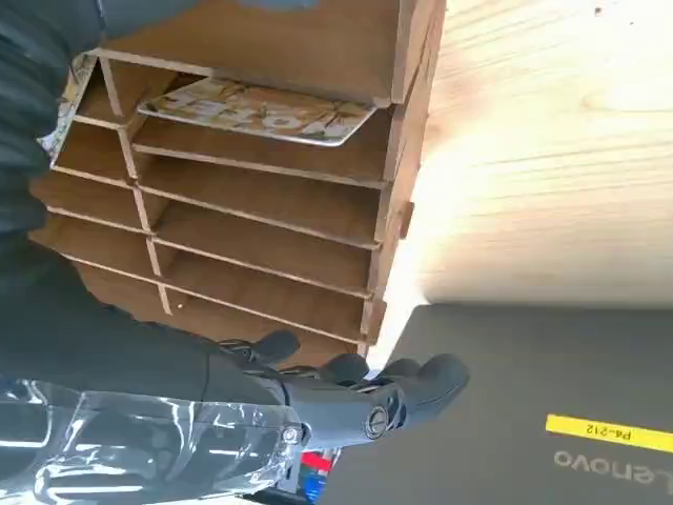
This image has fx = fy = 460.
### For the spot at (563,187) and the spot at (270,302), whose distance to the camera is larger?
spot at (563,187)

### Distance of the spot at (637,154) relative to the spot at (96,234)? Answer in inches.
10.8

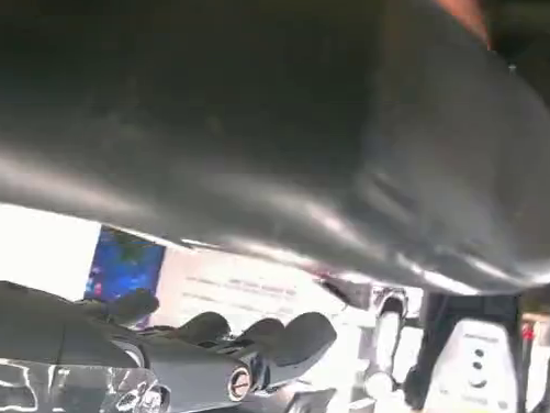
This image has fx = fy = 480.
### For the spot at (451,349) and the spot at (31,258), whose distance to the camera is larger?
spot at (31,258)

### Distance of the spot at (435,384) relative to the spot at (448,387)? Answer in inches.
1.6

